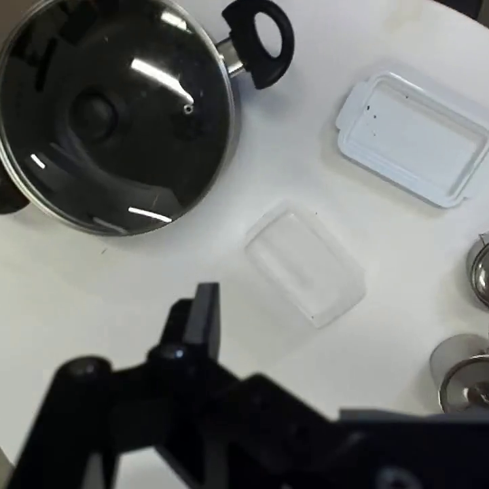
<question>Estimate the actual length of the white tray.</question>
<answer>0.171 metres.</answer>
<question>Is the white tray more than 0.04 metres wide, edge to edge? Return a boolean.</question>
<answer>True</answer>
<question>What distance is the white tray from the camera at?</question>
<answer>0.575 metres.</answer>
